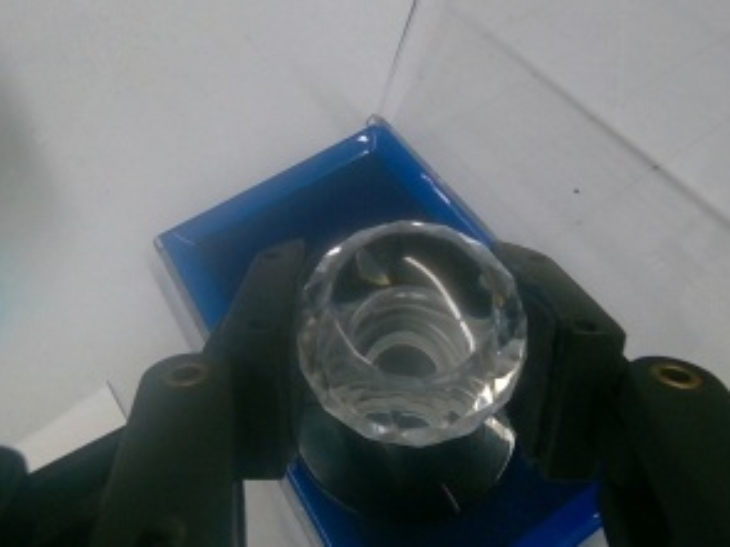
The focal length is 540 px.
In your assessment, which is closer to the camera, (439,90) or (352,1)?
(439,90)

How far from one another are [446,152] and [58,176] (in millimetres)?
148

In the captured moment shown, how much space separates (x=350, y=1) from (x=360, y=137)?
10.3 centimetres

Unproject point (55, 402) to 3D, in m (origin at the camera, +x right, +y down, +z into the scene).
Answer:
(-0.092, 0.038, 0.158)

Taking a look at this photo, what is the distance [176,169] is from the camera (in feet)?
0.66

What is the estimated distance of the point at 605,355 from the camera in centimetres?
7.4

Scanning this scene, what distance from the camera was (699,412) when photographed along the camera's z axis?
2.48 inches

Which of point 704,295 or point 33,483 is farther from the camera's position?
point 704,295

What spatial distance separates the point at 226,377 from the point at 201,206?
0.437 ft

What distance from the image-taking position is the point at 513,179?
19.0 cm

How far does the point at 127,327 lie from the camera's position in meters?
0.17

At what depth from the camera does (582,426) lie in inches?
3.07

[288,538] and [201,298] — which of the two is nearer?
[288,538]

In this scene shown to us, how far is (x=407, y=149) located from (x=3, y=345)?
14.4 cm

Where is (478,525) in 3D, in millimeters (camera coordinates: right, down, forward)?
(26, 57, 122)

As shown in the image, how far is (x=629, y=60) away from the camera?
21.7cm

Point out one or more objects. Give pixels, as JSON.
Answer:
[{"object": "clear faceted knob", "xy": [409, 330]}]

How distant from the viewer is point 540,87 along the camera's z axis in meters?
0.21
